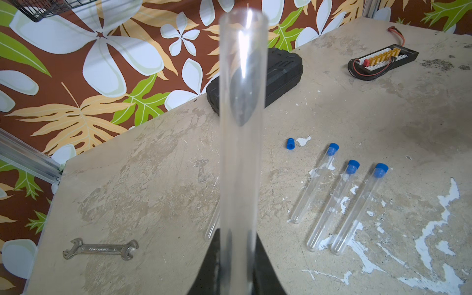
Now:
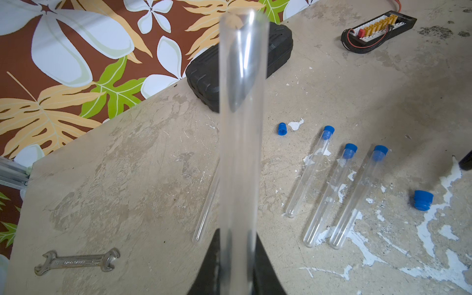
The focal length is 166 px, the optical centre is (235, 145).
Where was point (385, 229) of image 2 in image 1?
[384, 241]
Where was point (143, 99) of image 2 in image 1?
[165, 111]
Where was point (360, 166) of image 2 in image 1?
[362, 181]
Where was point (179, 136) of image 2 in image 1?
[196, 145]
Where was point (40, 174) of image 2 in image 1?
[72, 170]
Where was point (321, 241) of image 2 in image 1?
[324, 247]
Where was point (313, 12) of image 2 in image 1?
[323, 42]
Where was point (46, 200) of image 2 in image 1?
[76, 194]
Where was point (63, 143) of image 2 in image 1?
[93, 145]
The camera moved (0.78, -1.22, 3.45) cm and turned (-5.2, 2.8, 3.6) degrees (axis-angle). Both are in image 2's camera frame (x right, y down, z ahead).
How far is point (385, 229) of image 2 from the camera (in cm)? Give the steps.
Match in image 1: (384, 241)
Lens distortion: small, but non-square pixels can throw off triangulation
Depth ≈ 20.8 cm
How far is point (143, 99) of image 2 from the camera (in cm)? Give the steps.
Match in image 1: (165, 111)
Lens distortion: small
Without the rotation = (165, 111) rotated by (5.2, -2.8, -3.6) degrees = (151, 99)
Shift in x = 151 - 143 = 8 px, too small to triangulate
Depth ≈ 48.1 cm
